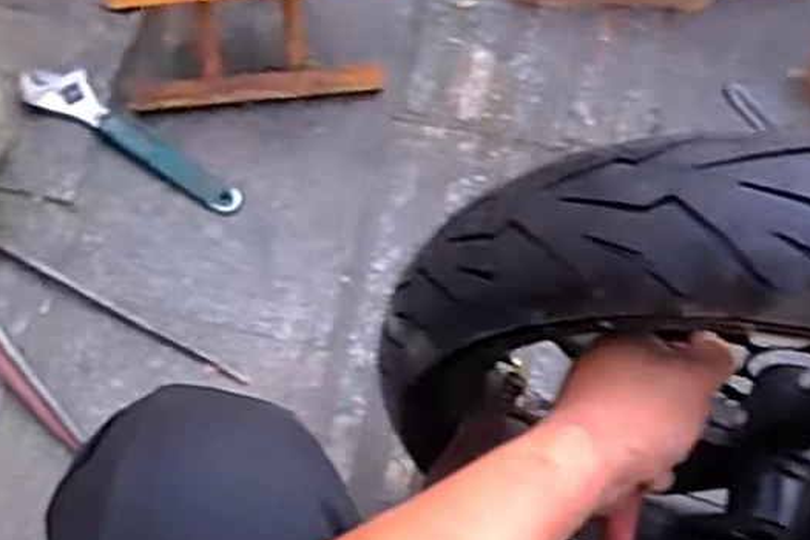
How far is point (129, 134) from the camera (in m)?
1.02
